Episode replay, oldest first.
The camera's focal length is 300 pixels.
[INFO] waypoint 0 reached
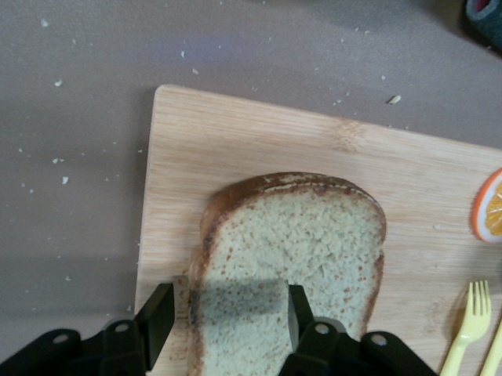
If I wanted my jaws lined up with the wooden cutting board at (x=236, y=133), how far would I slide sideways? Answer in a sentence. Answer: It comes to 0.003 meters to the right.
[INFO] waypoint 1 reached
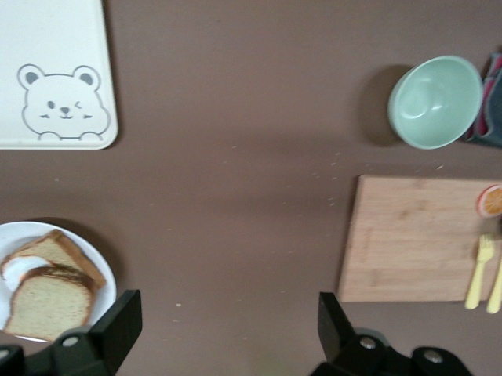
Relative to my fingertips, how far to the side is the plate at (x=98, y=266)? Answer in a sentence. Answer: That's 0.229 meters to the left.
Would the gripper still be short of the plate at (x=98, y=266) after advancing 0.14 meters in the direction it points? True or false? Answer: True.
